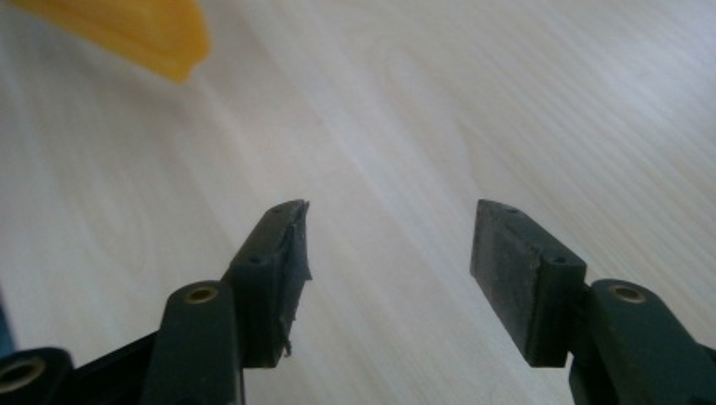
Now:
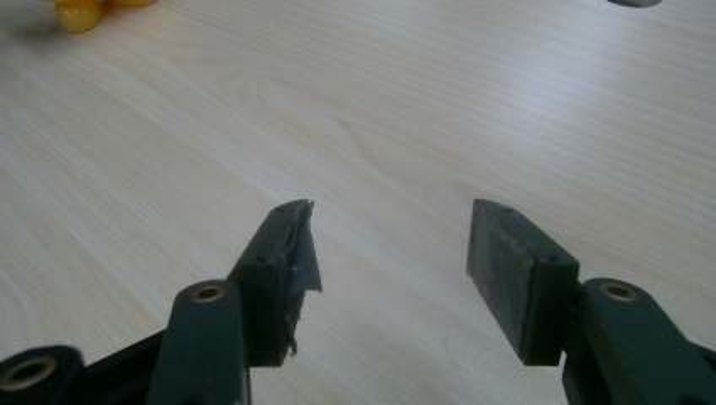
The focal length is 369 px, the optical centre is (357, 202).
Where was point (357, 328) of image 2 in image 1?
[417, 350]
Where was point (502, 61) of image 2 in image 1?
[645, 97]
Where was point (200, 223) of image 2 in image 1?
[293, 198]
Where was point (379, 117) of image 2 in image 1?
[491, 129]
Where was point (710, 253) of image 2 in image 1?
out of view
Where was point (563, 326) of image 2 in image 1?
on the gripper
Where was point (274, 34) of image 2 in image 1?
out of view
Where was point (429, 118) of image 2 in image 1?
[543, 148]
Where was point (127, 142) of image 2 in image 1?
[233, 82]
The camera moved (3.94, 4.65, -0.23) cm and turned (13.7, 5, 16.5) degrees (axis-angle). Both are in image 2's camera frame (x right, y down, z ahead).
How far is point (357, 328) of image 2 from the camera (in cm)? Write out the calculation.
Match in image 1: (417, 350)
Lens distortion: small
Without the rotation = (417, 350) rotated by (-13.7, -5, -16.5) degrees = (448, 438)
Disparity in y = 438 - 328 = 110 px
Pixels from centre = 438 - 202 = 236 px
Depth = (focal length × move down - pixels from centre × move ahead) / disparity = (369 × 4.65 - 236 × (-0.23)) / 110 = (1715.85 - (-54.28)) / 110 = 1770.13 / 110 = 16.1 cm
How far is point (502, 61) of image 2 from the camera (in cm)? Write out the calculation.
Match in image 1: (645, 97)
Lens distortion: small
Without the rotation = (645, 97) rotated by (-13.7, -5, -16.5) degrees = (558, 126)
Disparity in y = 126 - 61 = 65 px
Pixels from centre = 126 - 202 = -76 px
Depth = (focal length × move down - pixels from centre × move ahead) / disparity = (369 × 4.65 - (-76) × (-0.23)) / 65 = (1715.85 - 17.48) / 65 = 1698.37 / 65 = 26.1 cm
